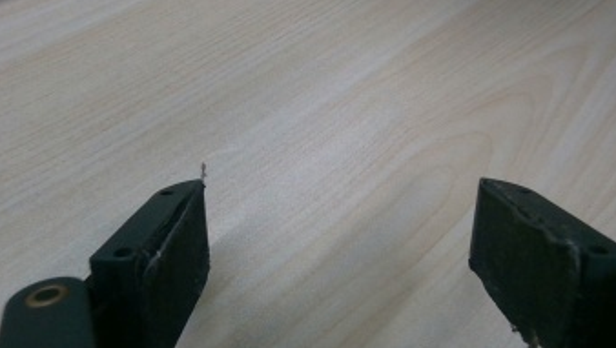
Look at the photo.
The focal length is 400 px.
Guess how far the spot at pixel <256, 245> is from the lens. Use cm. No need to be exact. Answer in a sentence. The camera is separated from the spot at pixel <256, 245> by 12 cm.
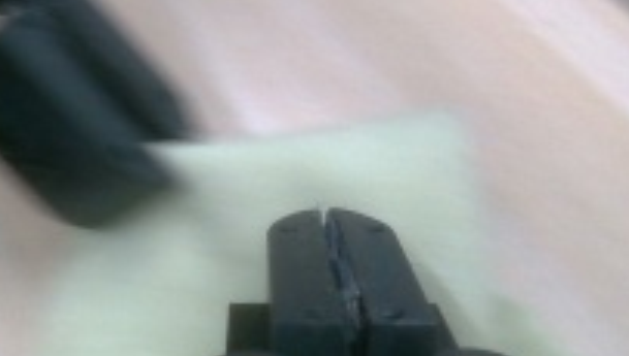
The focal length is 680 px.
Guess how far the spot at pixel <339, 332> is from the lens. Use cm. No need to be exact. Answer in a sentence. The camera is separated from the spot at pixel <339, 332> by 7 cm.
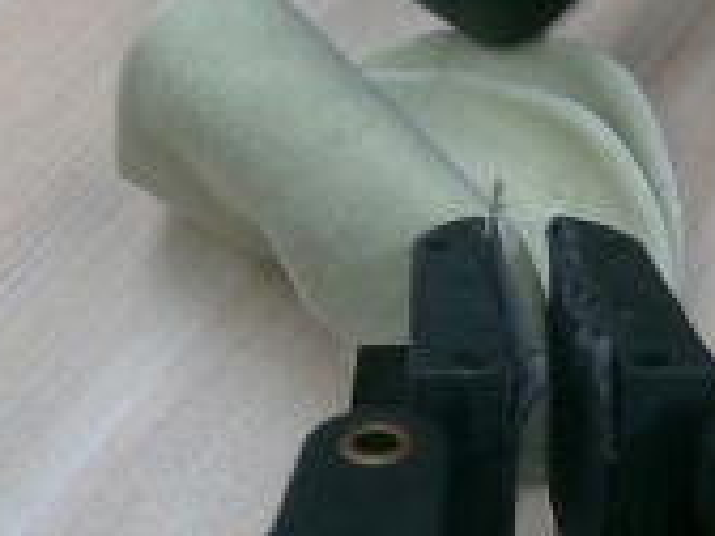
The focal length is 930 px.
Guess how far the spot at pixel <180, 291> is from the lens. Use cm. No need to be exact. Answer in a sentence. The camera is separated from the spot at pixel <180, 291> by 17 cm.
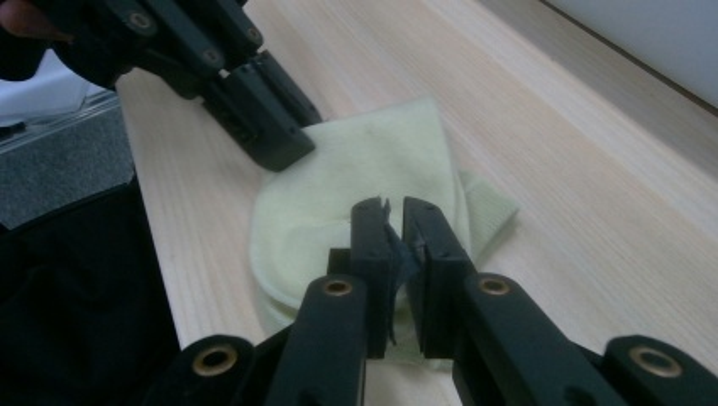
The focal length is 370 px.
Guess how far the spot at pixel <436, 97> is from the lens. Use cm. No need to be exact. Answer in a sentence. The camera is separated from the spot at pixel <436, 97> by 19 cm.
